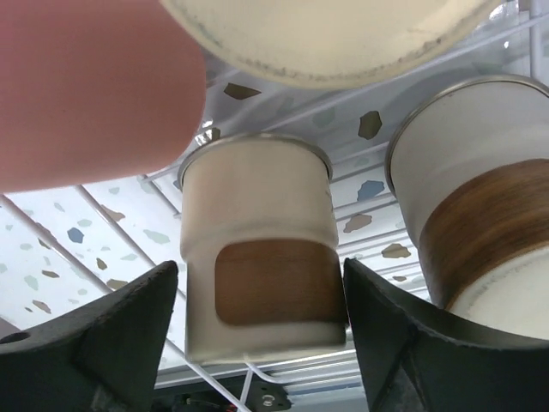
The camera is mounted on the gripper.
Of the surface at 400,373 and the surface at 521,16, the one farther from the camera is the surface at 521,16.
The camera's distance to the surface at 120,248 is greater than its distance to the surface at 434,256 by 14.6 centimeters.
From the lens, the surface at 431,149 is about 12.5 centimeters away.
Looking at the surface at 209,130 and the surface at 391,270, what sits nearer the lens is the surface at 209,130.
distance from the surface at 120,248 to the surface at 521,16 is roughly 27.3 centimeters
